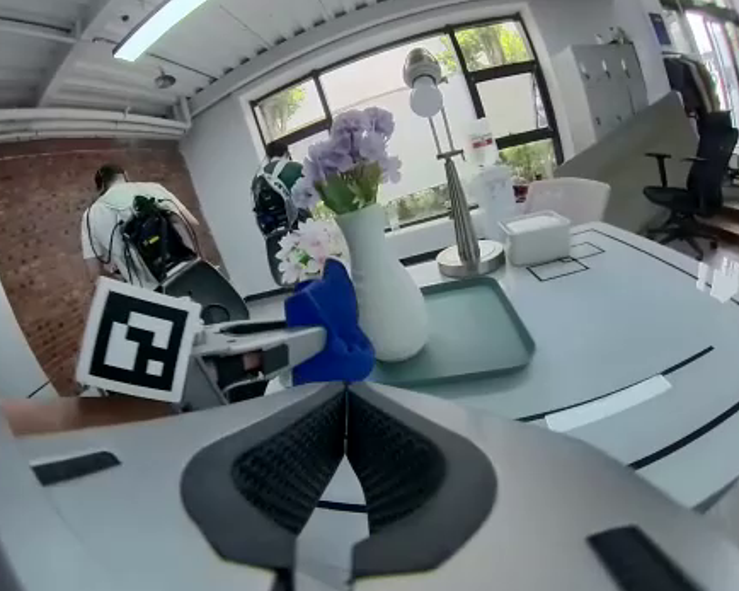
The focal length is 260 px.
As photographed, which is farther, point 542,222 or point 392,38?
point 392,38

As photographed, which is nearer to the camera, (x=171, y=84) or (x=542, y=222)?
(x=542, y=222)

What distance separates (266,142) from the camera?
9.222 ft

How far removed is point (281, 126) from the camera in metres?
2.73

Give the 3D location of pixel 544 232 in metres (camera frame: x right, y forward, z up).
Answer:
(0.334, 0.432, 0.112)

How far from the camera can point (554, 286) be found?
14.91 inches

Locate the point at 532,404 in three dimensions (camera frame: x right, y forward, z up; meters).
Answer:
(0.158, 0.225, -0.109)

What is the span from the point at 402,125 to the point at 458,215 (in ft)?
9.06

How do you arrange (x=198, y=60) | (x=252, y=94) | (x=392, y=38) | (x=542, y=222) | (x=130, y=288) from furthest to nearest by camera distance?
(x=252, y=94), (x=392, y=38), (x=198, y=60), (x=542, y=222), (x=130, y=288)

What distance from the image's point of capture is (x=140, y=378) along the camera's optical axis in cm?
11.7

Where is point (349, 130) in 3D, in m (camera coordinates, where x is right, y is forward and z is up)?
(-0.018, 0.220, 0.161)

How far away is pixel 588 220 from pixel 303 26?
3117 millimetres

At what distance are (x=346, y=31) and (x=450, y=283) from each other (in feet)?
10.05

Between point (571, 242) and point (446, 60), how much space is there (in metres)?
3.09

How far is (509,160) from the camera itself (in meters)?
2.62

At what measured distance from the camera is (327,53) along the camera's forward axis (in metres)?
2.08

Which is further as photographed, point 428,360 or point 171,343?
point 428,360

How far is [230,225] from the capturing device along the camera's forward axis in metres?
3.08

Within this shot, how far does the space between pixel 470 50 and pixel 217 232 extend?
157.62 inches

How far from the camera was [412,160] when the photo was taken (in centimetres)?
276.8

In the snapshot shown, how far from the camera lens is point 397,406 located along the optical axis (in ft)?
0.29

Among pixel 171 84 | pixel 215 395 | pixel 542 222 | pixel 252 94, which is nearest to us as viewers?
pixel 215 395

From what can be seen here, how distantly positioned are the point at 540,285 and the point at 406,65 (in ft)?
1.37
